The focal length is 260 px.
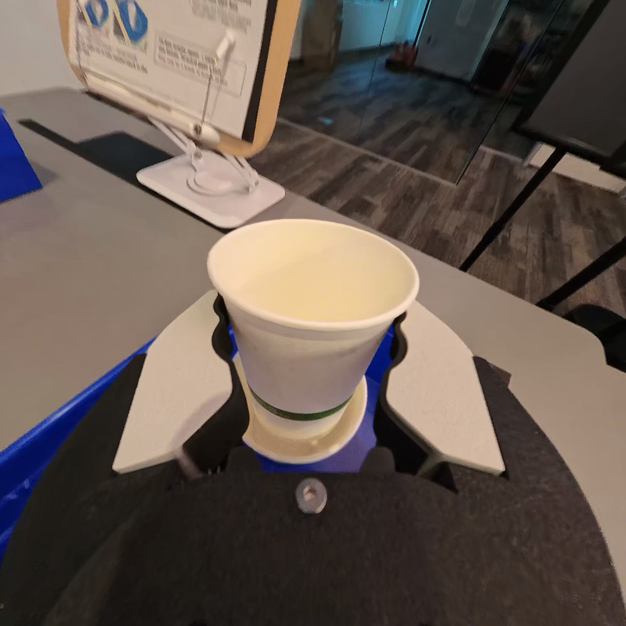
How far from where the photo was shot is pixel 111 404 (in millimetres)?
69

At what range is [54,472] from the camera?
54 millimetres

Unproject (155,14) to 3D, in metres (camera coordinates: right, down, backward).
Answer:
(-0.170, -0.321, -0.283)

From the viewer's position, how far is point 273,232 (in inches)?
5.40

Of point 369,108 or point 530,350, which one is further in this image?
point 369,108

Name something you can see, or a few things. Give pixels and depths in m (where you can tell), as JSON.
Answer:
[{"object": "blue bin", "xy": [67, 423]}, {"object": "wood-edged stand", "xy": [273, 85], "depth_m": 0.264}, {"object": "white paper cup", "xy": [305, 338], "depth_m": 0.089}]

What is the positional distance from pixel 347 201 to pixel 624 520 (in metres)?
1.942

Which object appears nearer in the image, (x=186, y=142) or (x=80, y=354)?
(x=80, y=354)

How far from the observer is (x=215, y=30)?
264 mm

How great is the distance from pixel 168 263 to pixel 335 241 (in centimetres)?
30.0

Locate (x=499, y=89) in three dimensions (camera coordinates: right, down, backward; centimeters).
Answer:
(315.1, -378.6, -444.9)

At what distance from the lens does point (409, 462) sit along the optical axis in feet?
0.222

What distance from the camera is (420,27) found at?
182.69 inches

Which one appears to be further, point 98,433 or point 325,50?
point 325,50

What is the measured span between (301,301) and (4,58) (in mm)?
3331

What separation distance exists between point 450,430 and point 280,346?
57mm

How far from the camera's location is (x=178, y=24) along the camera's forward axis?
0.907ft

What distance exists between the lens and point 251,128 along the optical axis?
284 mm
